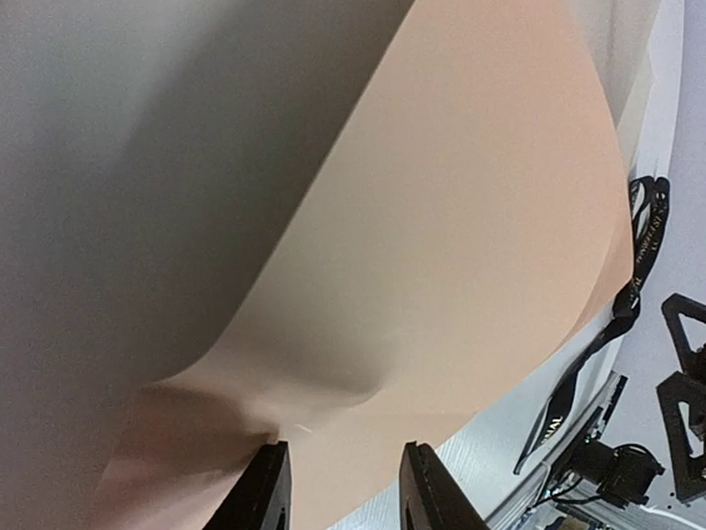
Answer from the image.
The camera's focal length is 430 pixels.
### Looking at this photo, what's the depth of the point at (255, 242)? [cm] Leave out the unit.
10.5

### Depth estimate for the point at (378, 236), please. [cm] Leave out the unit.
12.7

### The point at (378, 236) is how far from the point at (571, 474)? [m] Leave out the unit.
0.639

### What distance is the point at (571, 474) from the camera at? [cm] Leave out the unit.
55.2

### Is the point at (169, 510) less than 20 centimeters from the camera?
yes

